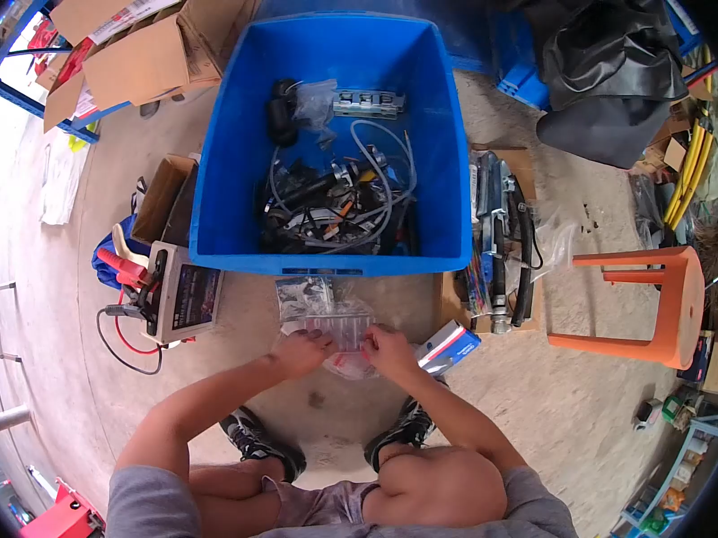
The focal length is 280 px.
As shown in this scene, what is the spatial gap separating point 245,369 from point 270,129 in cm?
56.9

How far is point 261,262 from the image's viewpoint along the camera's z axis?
14.26 inches

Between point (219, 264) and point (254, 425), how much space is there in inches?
19.03

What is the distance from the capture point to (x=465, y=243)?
372mm

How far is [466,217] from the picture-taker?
0.37 metres

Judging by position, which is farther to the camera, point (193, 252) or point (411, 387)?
point (411, 387)

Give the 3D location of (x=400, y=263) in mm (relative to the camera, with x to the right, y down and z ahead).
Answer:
(56, -7, 378)

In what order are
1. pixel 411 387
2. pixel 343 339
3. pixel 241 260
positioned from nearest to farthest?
pixel 241 260 < pixel 411 387 < pixel 343 339

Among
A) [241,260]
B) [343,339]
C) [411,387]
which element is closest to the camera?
[241,260]

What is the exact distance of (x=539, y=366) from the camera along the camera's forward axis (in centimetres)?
69.2

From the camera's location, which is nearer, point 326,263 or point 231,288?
point 326,263

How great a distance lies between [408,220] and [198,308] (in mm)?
528

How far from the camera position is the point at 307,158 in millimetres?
661

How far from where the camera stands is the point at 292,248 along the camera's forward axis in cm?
60.4

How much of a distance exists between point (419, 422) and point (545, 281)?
1.815 ft

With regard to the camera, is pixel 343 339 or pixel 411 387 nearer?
pixel 411 387

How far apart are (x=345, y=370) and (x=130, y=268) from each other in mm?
528

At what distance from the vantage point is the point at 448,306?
626 mm

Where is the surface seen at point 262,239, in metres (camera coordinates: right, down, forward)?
(-0.235, -0.072, 0.647)

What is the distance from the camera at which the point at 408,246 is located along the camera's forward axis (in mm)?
613

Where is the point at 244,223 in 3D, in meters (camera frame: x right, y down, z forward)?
(-0.230, -0.092, 0.520)

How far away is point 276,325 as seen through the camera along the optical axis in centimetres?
65.3

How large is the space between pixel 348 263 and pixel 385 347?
23.1 cm
